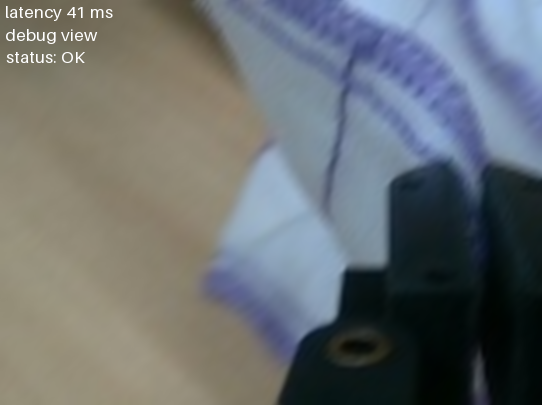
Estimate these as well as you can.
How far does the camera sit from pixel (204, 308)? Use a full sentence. Along the camera's viewing axis, pixel (204, 308) is 19.6 cm out.
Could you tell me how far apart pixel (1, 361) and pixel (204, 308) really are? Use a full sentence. A string stretched from pixel (1, 361) to pixel (204, 308) would measure 5.0 cm.
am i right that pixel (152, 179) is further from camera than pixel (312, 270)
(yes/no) Yes
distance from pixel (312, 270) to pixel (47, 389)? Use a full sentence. The straight-line distance between pixel (312, 270) and pixel (47, 389) is 6.9 cm.
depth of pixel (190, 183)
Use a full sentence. The camera is separated from pixel (190, 183) by 22.3 cm.
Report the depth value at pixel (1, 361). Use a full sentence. Pixel (1, 361) sits 19.8 cm from the camera.
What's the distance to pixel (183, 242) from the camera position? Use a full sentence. Pixel (183, 242) appears at a camera distance of 21.0 cm.
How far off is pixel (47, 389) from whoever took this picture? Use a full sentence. From where the picture was taken, pixel (47, 389) is about 19.1 cm away.
